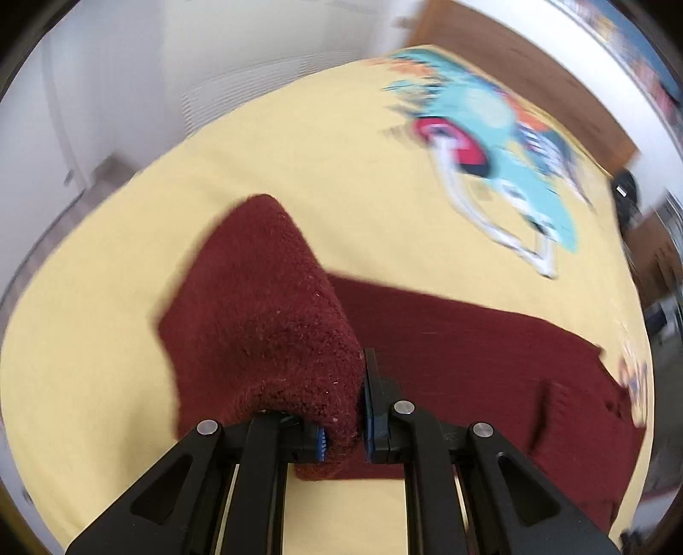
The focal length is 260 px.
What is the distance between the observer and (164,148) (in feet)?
1.787

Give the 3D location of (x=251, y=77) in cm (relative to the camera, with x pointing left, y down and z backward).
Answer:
(28.7, -66.2, -59.4)

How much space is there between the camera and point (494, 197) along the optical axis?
0.415 meters

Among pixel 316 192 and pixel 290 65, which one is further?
pixel 290 65

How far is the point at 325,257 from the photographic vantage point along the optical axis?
26.6cm

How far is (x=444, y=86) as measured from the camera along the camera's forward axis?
0.734m

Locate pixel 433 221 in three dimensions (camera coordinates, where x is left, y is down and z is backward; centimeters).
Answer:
(-12.1, -8.8, -33.0)

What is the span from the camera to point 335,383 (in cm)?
7.8

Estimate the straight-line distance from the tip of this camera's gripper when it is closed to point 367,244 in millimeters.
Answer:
177

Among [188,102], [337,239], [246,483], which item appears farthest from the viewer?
[188,102]

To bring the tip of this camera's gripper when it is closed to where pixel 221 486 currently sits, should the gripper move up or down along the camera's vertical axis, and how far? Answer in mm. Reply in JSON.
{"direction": "down", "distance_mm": 21}

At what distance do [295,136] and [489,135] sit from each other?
2.046 ft

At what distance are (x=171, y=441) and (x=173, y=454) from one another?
0.502 ft

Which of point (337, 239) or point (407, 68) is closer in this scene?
point (337, 239)

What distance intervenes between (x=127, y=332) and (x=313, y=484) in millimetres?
212

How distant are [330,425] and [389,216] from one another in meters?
0.281

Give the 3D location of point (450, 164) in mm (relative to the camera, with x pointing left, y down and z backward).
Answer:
(-202, -231, -424)

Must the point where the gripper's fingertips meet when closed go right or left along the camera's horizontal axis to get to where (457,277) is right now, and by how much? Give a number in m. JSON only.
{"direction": "right", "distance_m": 0.139}

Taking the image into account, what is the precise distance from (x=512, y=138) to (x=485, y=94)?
354 mm

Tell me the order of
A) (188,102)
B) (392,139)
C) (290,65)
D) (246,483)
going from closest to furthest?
(246,483) → (392,139) → (188,102) → (290,65)

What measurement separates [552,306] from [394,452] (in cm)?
42.0

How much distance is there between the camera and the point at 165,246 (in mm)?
233

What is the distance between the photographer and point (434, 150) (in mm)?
434

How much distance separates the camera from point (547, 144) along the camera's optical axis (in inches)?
32.20

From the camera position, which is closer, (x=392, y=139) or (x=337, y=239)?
(x=337, y=239)

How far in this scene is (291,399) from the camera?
0.071 meters

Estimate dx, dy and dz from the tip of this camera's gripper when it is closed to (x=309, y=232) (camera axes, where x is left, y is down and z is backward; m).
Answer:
(0.035, -0.093, -0.145)
